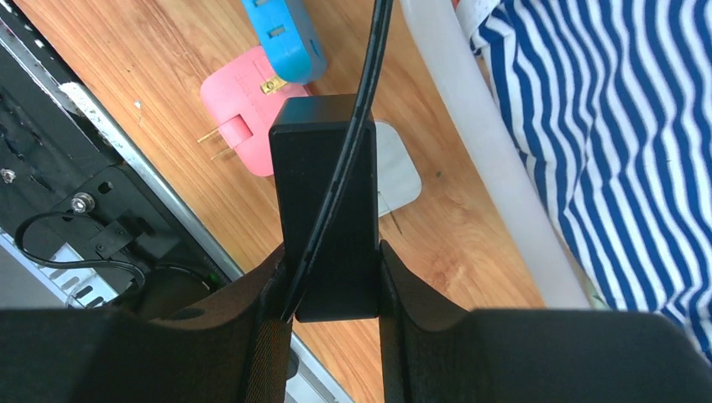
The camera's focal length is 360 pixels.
1. Depth reading at the surface at (x=222, y=185)? (Unit: m)
0.238 meters
2. Estimate depth: the surface at (x=181, y=156). (Unit: m)
0.232 meters
3. how far away is the surface at (x=147, y=42) from the camera in this shot
(Unit: m)
0.210 meters
4. Checking: how far is the surface at (x=663, y=180) from my camera right now? (Unit: m)
0.190 meters
5. What's the depth to the surface at (x=139, y=34)? (Unit: m)
0.208 meters
6. Tell me how far into the scene the surface at (x=50, y=46) sits, measured from the camera. (Unit: m)
0.213 meters
7. distance camera the surface at (x=395, y=293)
(Unit: m)
0.090 meters
